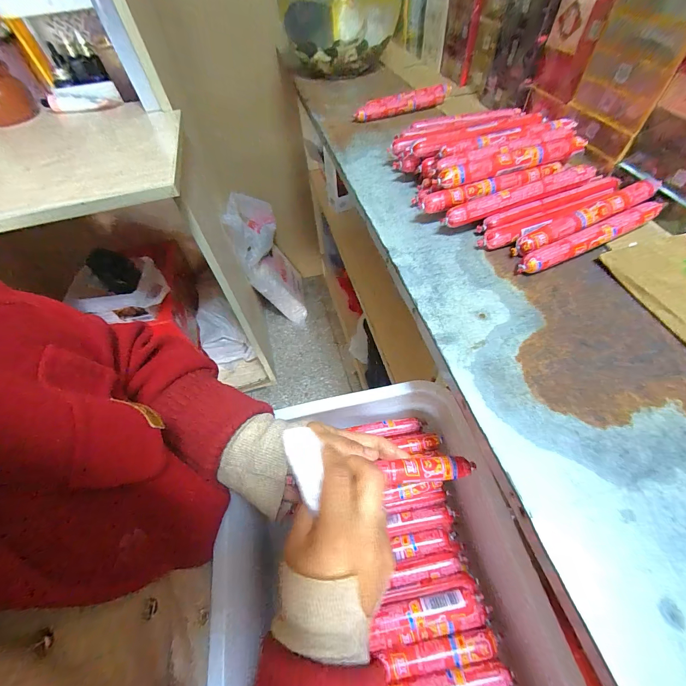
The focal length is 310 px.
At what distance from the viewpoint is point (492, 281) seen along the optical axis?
0.29 meters

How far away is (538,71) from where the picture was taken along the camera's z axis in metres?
0.44

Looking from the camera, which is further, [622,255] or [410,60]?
[410,60]

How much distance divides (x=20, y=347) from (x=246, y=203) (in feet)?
3.08

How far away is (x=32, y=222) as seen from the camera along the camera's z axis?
1.475 feet

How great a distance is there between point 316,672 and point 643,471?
8.98 inches

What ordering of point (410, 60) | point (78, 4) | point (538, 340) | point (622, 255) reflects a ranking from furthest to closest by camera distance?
point (410, 60), point (78, 4), point (622, 255), point (538, 340)

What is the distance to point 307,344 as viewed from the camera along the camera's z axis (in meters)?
1.27

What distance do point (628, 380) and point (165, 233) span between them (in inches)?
49.27

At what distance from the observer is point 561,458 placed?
0.661ft

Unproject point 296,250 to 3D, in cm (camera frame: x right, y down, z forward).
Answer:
(-19.8, -39.3, 133.4)

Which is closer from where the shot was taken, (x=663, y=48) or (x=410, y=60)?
(x=663, y=48)

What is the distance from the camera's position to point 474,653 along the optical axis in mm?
263

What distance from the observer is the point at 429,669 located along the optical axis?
10.25 inches

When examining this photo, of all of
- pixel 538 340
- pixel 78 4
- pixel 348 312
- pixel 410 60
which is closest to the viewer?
pixel 538 340

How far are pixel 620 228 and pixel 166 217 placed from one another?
1.15m

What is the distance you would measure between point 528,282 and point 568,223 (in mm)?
75

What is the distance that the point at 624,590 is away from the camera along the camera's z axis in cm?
16.3

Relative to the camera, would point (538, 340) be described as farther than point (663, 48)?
No

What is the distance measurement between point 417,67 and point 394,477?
0.84 m

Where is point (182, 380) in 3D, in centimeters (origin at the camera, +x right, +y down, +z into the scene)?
(-16.2, 3.8, 31.7)

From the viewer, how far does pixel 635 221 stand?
303 mm

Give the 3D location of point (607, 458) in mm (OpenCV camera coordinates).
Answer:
(167, 73, 199)
